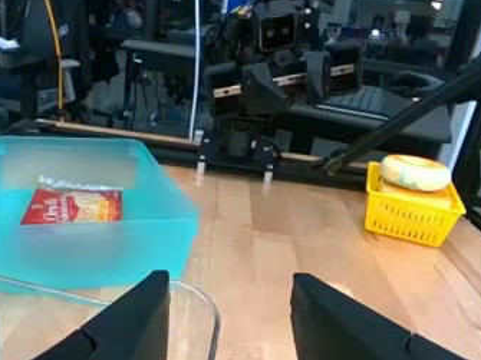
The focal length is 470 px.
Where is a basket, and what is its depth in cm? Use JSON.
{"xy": [412, 221], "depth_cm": 58.3}
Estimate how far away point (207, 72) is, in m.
0.55
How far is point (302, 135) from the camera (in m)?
1.05
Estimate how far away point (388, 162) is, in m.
0.61
